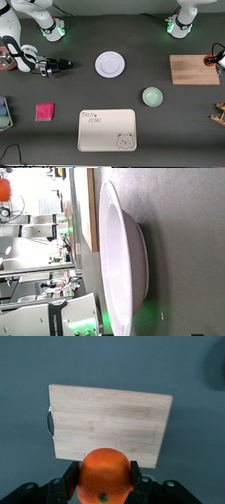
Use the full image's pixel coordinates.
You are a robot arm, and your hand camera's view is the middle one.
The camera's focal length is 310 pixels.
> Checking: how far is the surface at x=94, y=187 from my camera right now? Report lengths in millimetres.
816 millimetres
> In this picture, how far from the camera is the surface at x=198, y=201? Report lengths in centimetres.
21.9 centimetres
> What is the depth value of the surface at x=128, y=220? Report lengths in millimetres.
352 millimetres
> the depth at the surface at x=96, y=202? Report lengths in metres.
0.802 metres
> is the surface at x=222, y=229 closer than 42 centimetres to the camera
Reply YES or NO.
YES
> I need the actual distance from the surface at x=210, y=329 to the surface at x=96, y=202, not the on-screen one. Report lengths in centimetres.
62.1 centimetres
